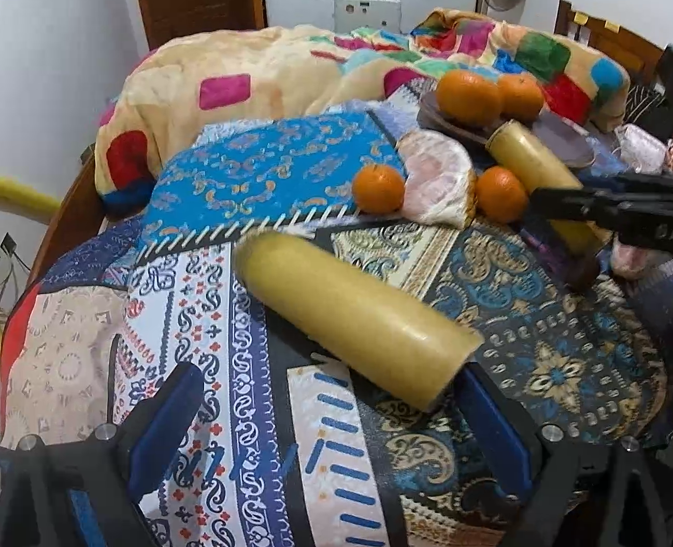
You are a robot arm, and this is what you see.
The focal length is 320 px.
15 cm — is the point at (477, 103) closer than that to the camera? Return a boolean.
false
depth check: the point at (591, 216) vs the point at (377, 465), which is farther
the point at (591, 216)
what's the real distance the point at (245, 350) to the point at (477, 103)
27.4 cm
How far away does the point at (275, 83) sit from the point where this was shot?
45.6 cm
Camera distance of the point at (264, 440)?
11.1 cm
how about the point at (245, 350), is it farther than 30 cm from the camera
Return a boolean.
false
Camera-to-point at (527, 373) range?
12.1 cm
